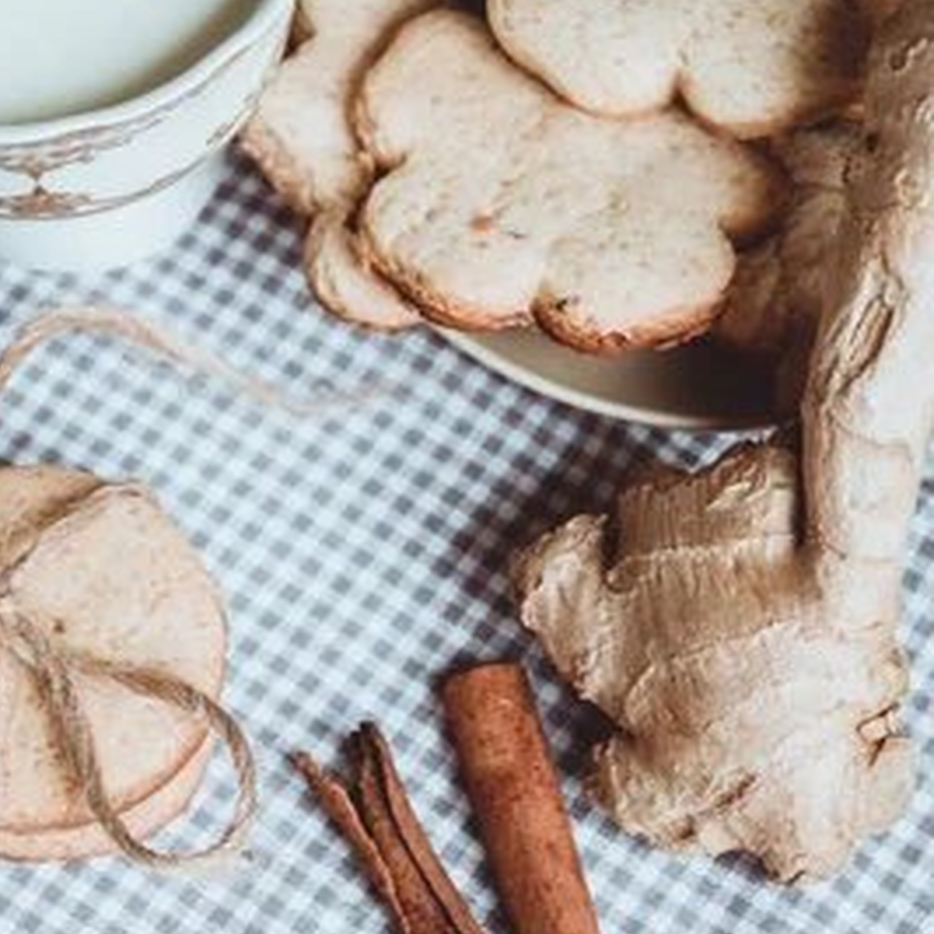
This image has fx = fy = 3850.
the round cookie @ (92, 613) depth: 55.7 centimeters
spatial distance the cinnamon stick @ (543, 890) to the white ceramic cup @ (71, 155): 13.2 centimeters
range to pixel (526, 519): 58.9 centimeters
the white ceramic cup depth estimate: 52.8 centimeters
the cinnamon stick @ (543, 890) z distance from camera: 56.6 centimeters
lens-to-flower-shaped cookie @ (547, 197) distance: 55.9 centimeters
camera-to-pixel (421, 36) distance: 57.0 centimeters
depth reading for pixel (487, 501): 59.0 centimeters
